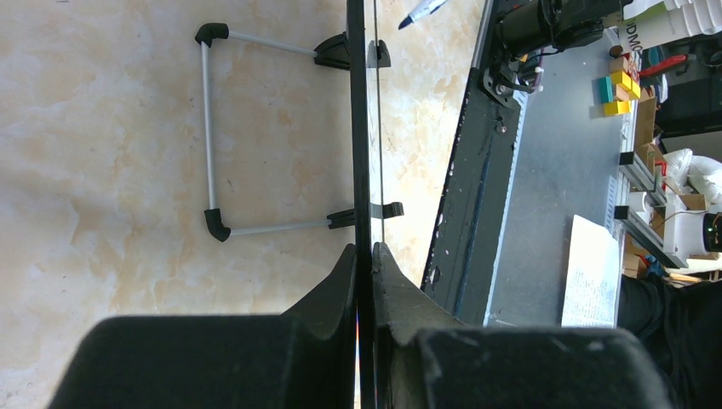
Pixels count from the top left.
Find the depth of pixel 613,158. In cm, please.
77.8 centimeters
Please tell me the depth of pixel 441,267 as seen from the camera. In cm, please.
42.5 centimeters
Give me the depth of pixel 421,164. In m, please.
0.410 meters
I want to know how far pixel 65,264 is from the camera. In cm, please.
21.5 centimeters
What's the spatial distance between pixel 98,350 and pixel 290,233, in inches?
10.9 inches
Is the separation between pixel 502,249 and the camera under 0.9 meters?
Yes
